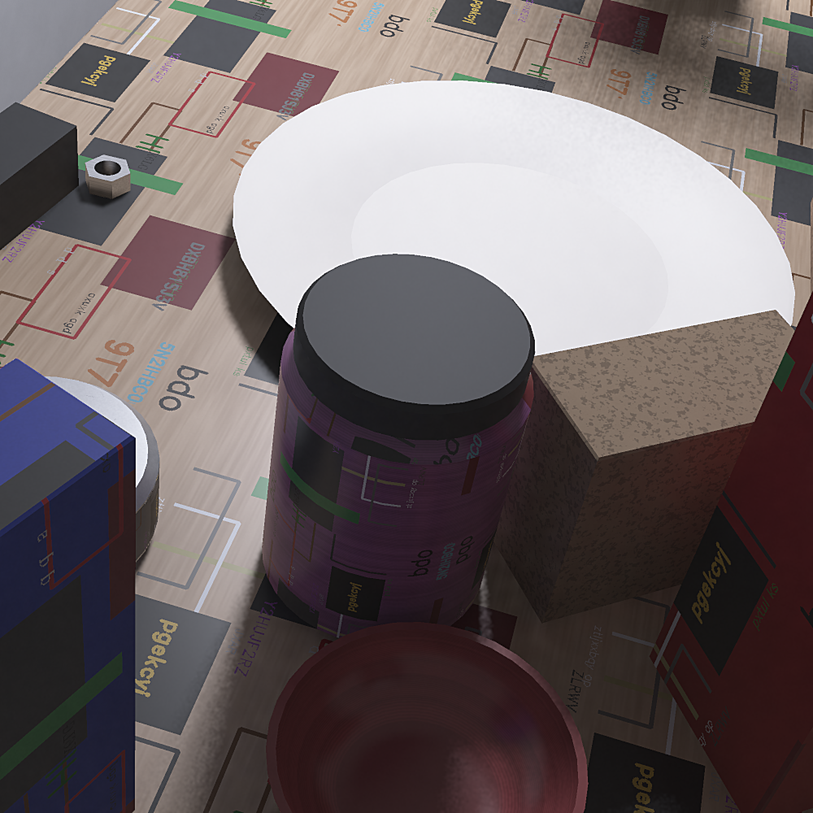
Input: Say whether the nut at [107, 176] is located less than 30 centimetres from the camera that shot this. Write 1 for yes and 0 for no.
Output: 0
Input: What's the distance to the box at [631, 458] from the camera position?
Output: around 43.5 centimetres
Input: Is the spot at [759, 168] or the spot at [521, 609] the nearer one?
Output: the spot at [521, 609]
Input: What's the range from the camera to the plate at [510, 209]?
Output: around 66.8 centimetres
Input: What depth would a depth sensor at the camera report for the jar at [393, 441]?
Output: around 40.1 centimetres
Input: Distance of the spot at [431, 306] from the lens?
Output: around 42.4 centimetres
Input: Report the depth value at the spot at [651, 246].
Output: around 66.1 centimetres
